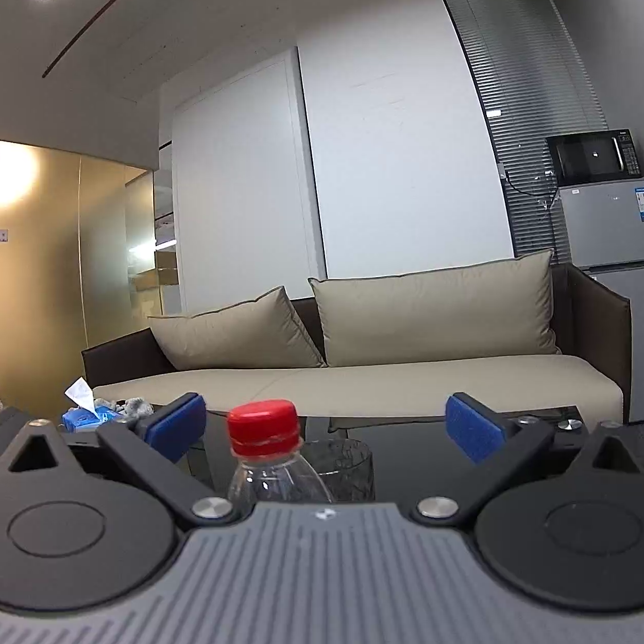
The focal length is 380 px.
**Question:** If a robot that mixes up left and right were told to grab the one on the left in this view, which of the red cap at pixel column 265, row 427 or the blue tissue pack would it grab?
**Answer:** the red cap

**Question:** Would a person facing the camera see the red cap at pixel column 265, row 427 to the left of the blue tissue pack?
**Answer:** yes

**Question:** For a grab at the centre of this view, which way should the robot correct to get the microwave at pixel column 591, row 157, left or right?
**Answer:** right

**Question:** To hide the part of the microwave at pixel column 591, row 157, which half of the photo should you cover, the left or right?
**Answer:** right

